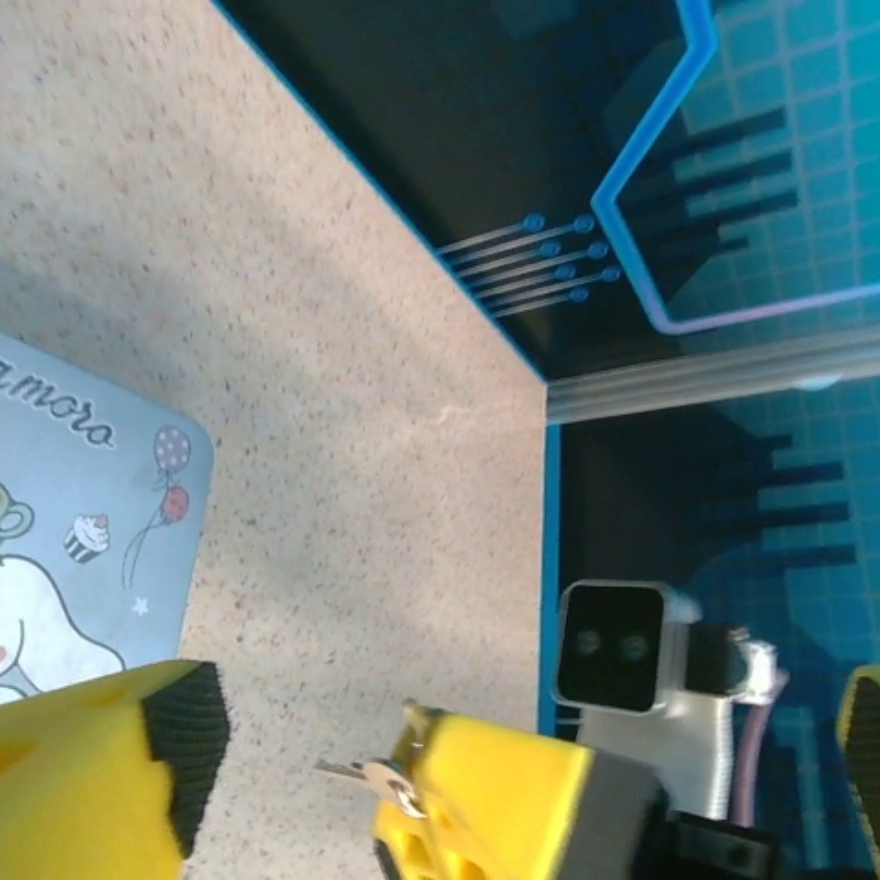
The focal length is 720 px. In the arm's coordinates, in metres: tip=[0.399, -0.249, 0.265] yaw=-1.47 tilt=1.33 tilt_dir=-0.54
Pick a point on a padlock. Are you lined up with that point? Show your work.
Padlock: pixel (413, 734)
Where the gripper would land if lowered vertically: left of the image
Offset right in the image ≈ 0.056 m
Offset up in the image ≈ -0.003 m
Image right, in the arm's axes = (cos(yaw), sin(yaw)) = (cos(-1.47), sin(-1.47)) = (0.101, -0.995)
Image up, in the arm's axes = (-sin(yaw), cos(yaw)) = (0.995, 0.101)
Move = offset right * image right + offset up * image up = 0.056 * (0.101, -0.995) + (-0.003) * (0.995, 0.101) = (0.003, -0.056) m
New position = tip + move = (0.399, -0.249) + (0.003, -0.056) = (0.402, -0.305) m
Distance to move = sqrt(0.003^2 + (-0.056)^2) = 0.056 m
Lined up (within 0.02 m)? 0.056 >= 0.02, so no
